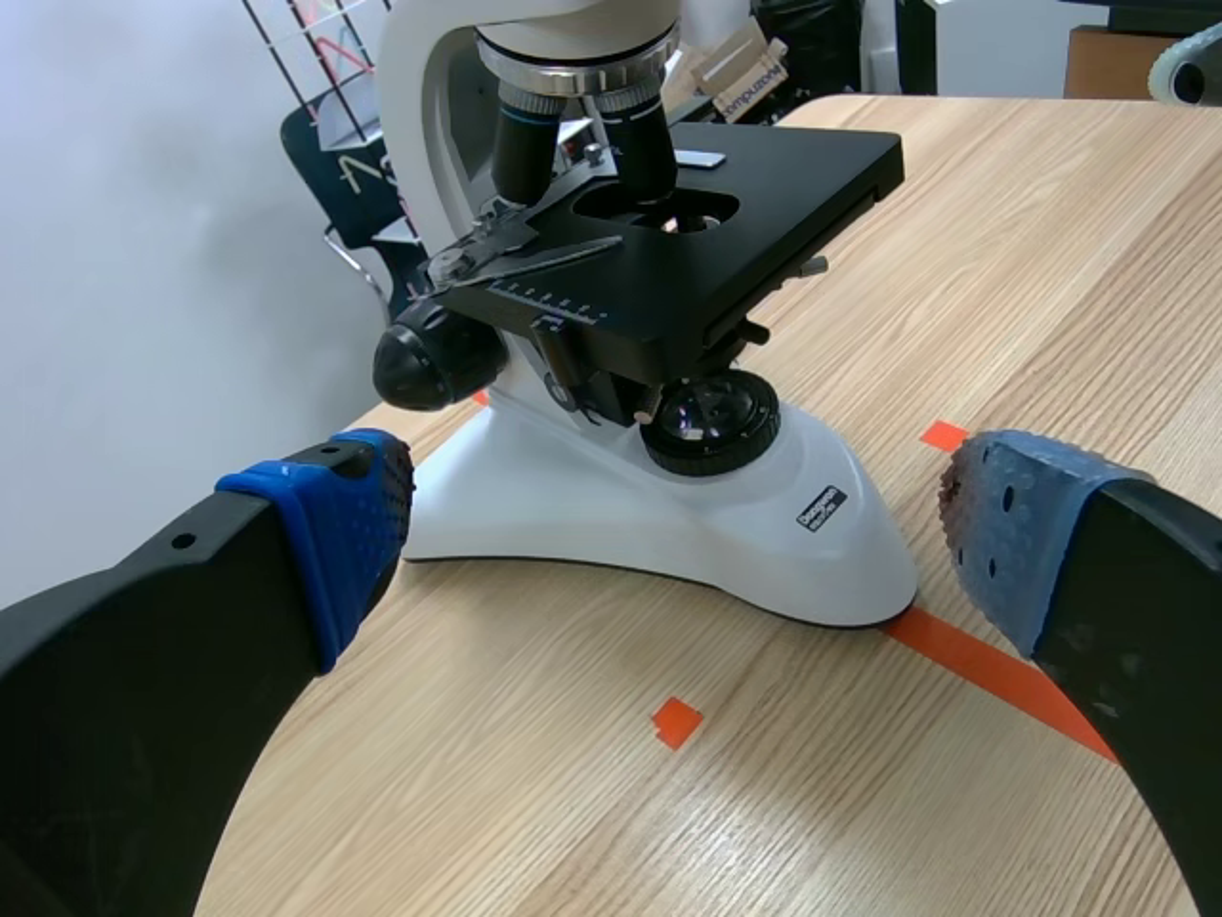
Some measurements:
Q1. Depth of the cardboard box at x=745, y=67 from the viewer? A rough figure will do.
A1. Maybe 202 cm.

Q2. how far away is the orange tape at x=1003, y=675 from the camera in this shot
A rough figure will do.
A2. 31 cm from the camera.

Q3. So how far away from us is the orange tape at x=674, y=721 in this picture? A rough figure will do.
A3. It's about 33 cm away.

